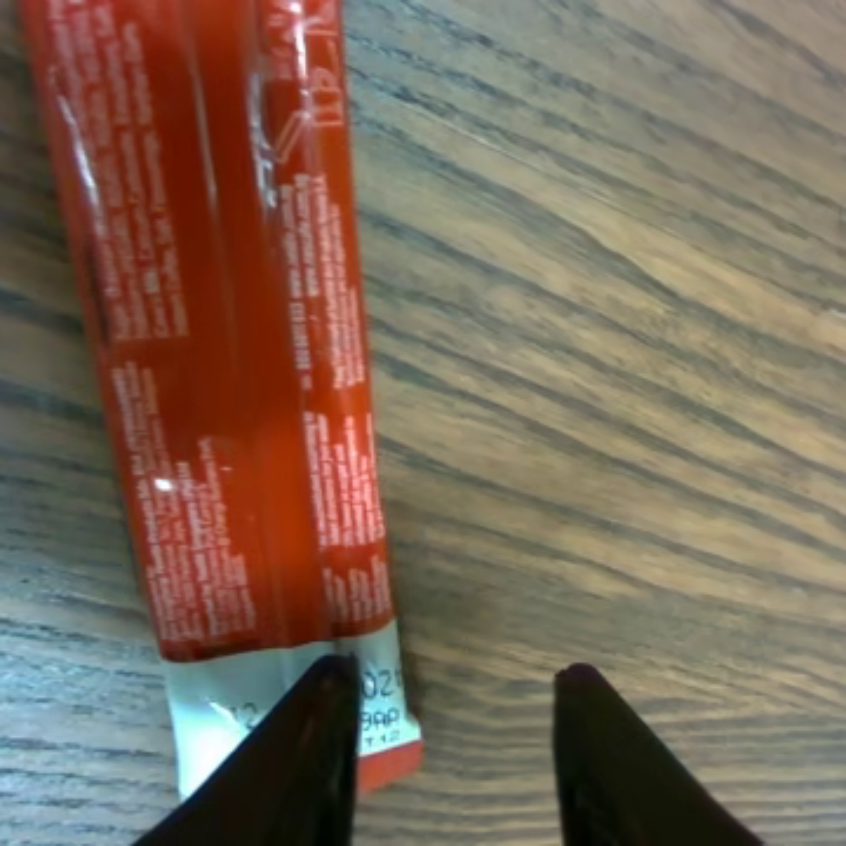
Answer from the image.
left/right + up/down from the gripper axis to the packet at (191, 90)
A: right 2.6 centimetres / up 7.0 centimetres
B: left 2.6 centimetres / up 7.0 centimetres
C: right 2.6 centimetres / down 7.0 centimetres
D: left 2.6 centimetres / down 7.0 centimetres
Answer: B
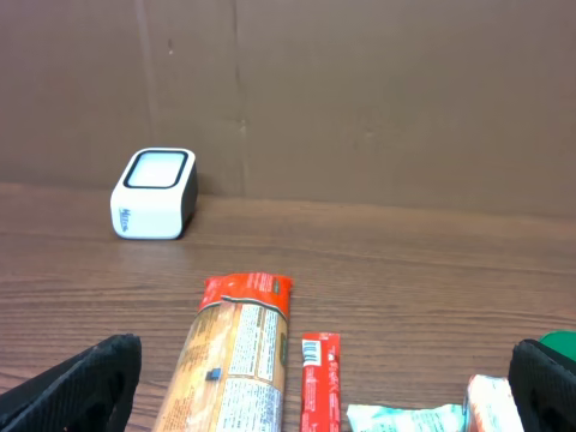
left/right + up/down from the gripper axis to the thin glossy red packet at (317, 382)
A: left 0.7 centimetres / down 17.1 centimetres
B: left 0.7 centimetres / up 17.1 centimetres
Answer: A
